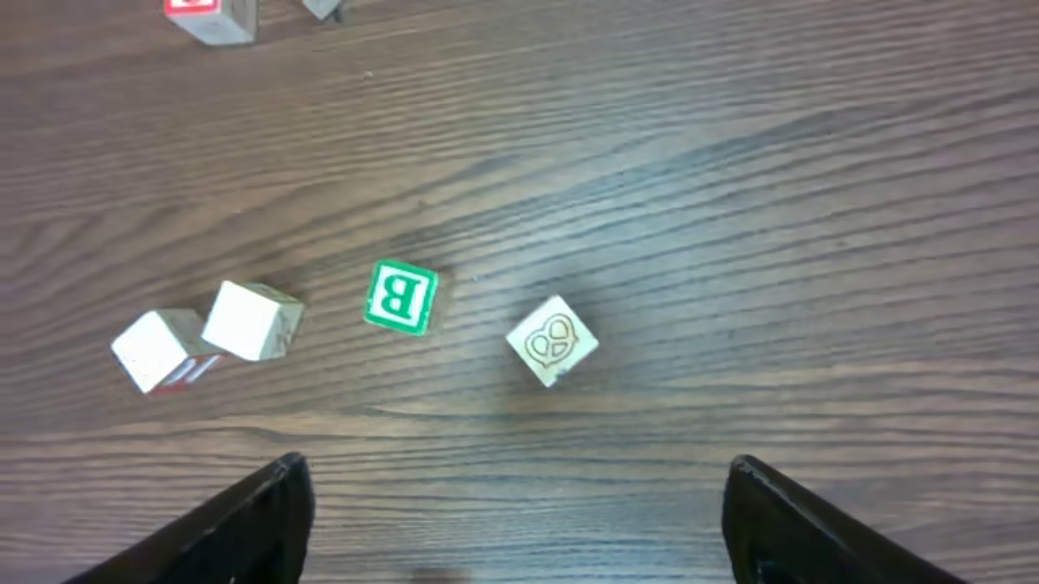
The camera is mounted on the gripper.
gripper opening for the cream block	0.030 metres
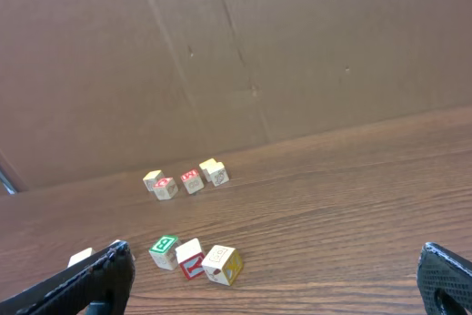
gripper opening for one of the blocks	0.032 metres
